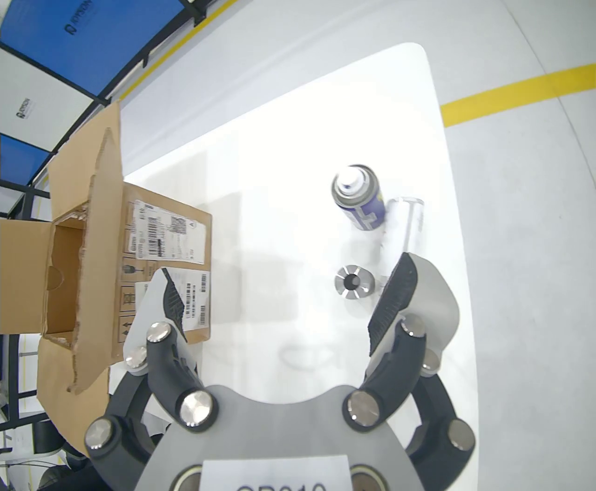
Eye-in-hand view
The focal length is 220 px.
Range to the spray can at <360, 199> (cm)? Use a full sentence. -> The image puts the spray can at <360, 199> at a depth of 20.5 centimeters.
Quick one: how much further out is the point at <504, 117> than the point at <160, 159> (cm)? Use a full sentence. -> Depth-wise, the point at <504, 117> exceeds the point at <160, 159> by 15.1 centimeters.
What depth would a depth sensor at the camera report for the point at <281, 215> (cm)? Use a full sentence. -> From the lens, the point at <281, 215> is about 35.8 centimeters away.
